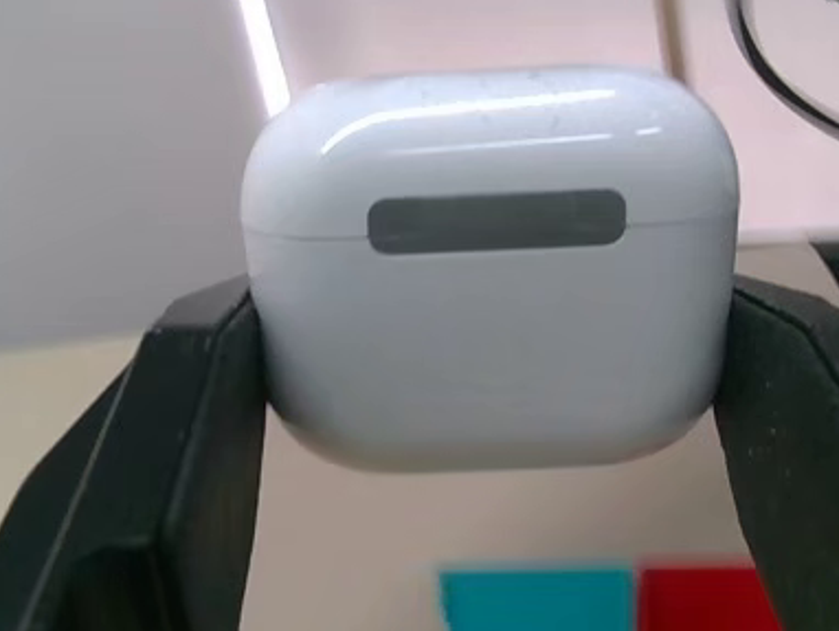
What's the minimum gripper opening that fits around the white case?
That'd be about 4.8 centimeters.
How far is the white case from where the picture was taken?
8.5 centimeters, roughly.
